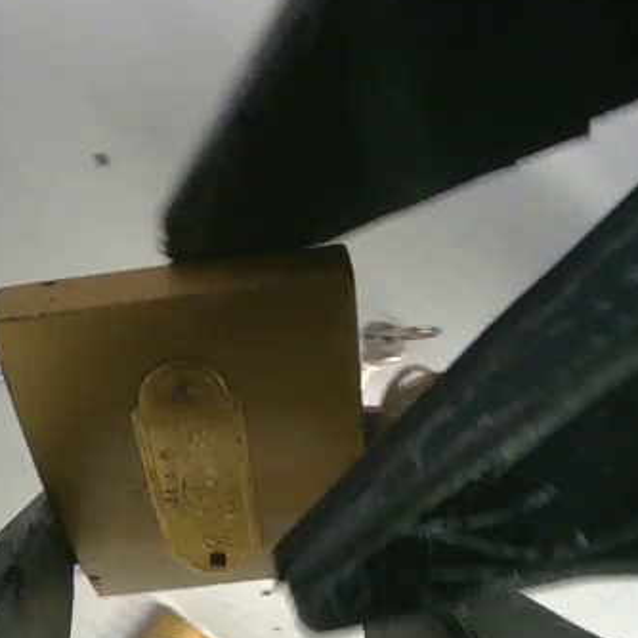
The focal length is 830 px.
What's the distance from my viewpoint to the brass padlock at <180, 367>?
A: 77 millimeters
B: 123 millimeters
B
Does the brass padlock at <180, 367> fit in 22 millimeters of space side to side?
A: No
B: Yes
A
